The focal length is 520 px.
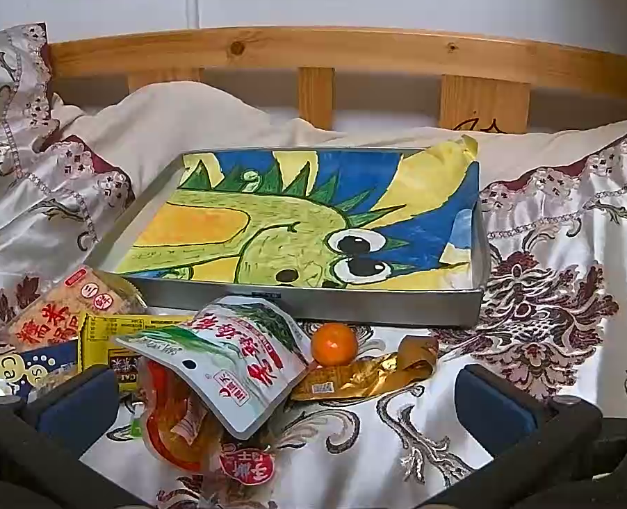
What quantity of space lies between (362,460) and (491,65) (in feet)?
1.73

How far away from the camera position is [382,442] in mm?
270

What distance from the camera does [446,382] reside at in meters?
0.30

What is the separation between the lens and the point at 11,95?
1.950ft

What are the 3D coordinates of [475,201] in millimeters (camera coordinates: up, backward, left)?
(51, -480, -155)

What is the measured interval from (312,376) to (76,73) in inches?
25.42

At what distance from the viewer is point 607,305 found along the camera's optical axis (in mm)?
345

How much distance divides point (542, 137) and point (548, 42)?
0.17 m

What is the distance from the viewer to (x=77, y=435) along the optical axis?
0.10 meters

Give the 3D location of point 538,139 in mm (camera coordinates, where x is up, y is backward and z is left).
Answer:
(137, -573, -271)

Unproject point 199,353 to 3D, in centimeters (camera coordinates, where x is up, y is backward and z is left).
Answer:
(-5.5, -27.7, 6.2)

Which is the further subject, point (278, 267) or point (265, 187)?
point (265, 187)

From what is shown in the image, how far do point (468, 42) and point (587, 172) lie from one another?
8.92 inches

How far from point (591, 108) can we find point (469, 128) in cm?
17.6

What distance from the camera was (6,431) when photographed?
7.2 centimetres

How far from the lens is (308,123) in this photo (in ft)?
2.23

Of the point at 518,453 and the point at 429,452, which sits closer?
the point at 518,453

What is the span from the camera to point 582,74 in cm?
58.2

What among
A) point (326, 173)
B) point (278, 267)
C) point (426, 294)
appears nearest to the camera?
point (426, 294)

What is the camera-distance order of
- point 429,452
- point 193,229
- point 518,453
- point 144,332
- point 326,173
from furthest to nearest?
point 326,173 > point 193,229 > point 144,332 > point 429,452 > point 518,453

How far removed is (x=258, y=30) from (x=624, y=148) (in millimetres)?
478

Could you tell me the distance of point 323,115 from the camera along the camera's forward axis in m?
0.69

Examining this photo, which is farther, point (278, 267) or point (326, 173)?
point (326, 173)
